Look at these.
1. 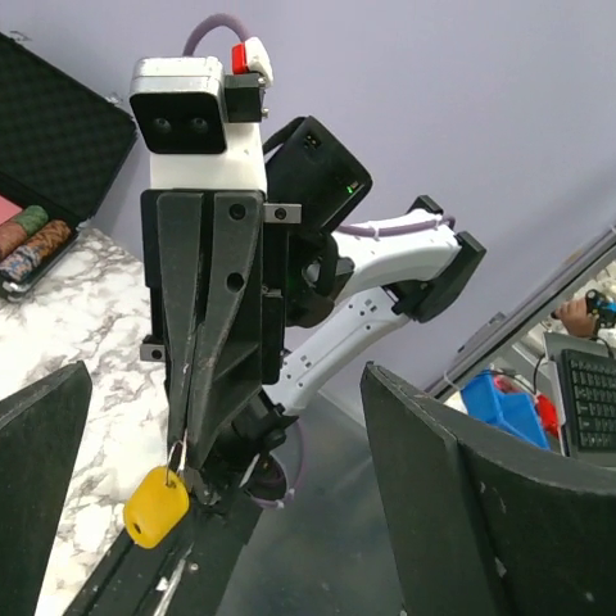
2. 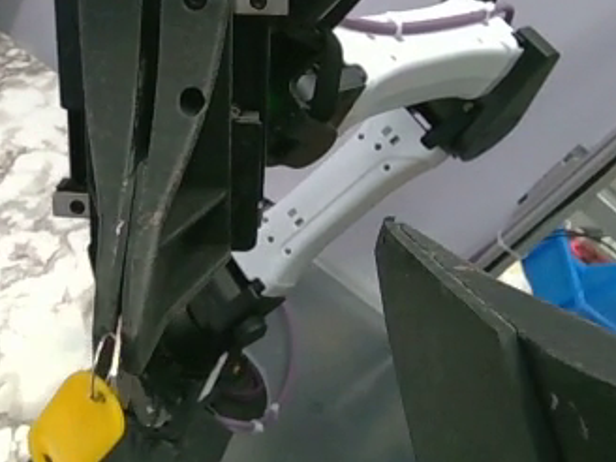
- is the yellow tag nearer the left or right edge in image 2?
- left
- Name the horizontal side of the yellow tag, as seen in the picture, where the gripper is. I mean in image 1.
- right
